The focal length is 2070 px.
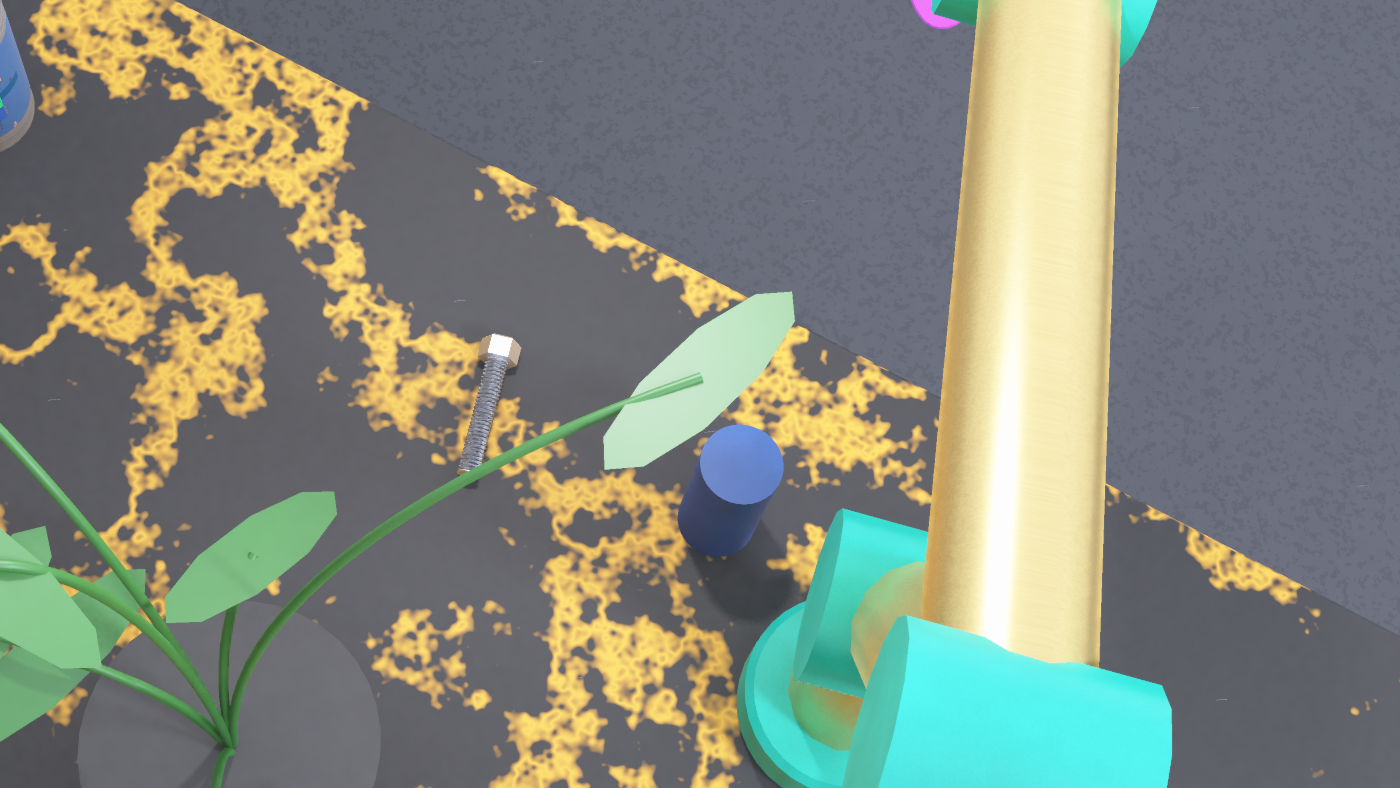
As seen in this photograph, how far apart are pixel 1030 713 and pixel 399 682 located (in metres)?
0.489

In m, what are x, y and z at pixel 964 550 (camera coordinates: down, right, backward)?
(0.052, 0.087, -0.683)

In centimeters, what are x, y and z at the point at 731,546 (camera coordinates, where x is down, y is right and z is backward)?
(7.9, 1.6, -107.6)

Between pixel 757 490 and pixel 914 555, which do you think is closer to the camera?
pixel 914 555

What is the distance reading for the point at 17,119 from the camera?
1.107 metres

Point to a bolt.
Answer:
[483,414]

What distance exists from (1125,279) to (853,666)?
1315 millimetres

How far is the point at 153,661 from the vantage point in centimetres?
91.6

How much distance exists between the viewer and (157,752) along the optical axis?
35.51 inches

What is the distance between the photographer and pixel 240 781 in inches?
35.52

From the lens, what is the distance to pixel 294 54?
208.2 centimetres

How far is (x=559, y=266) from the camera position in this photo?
1.139 m

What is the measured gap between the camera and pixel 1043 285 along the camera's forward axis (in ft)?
2.437

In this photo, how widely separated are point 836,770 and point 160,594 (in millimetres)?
351

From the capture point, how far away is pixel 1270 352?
210.8 cm

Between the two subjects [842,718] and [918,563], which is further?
[842,718]

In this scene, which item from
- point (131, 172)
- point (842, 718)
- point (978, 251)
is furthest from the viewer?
point (131, 172)

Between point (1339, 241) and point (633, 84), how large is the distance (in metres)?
0.756
